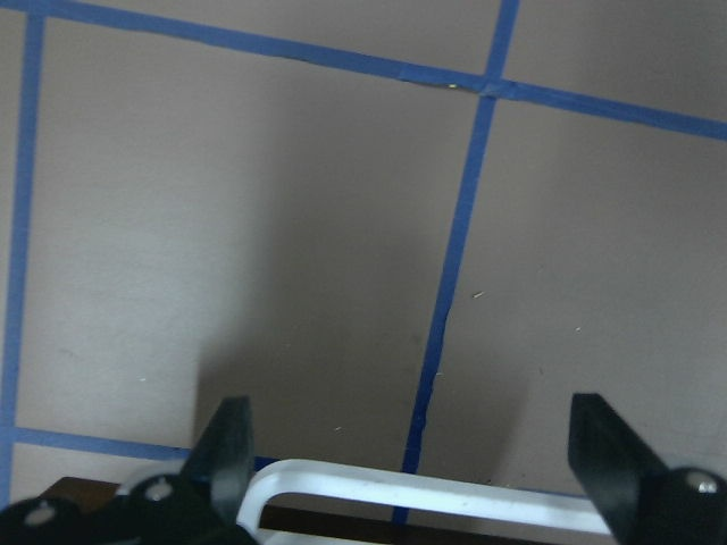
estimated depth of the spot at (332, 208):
30 cm
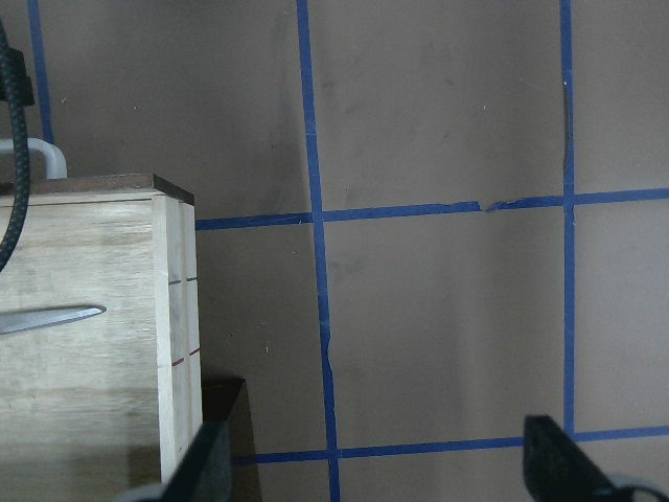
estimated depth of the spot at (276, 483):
49 cm
